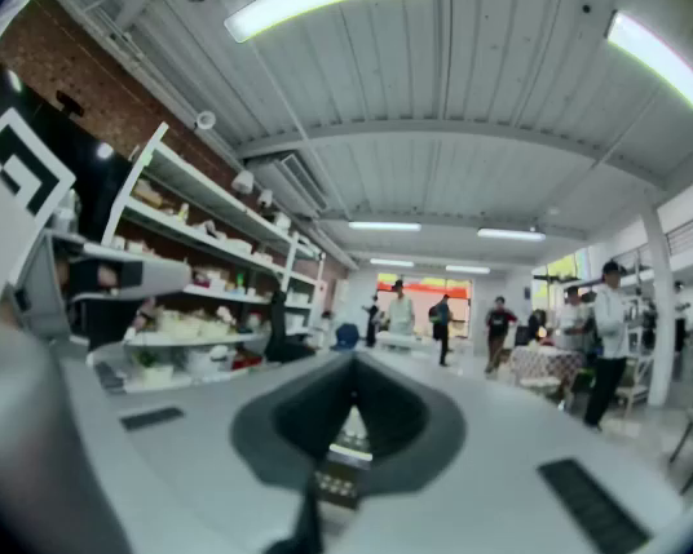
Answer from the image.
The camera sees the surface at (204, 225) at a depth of 5.0 feet.
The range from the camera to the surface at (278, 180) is 7.9 feet.
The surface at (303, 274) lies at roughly 14.4 feet from the camera.
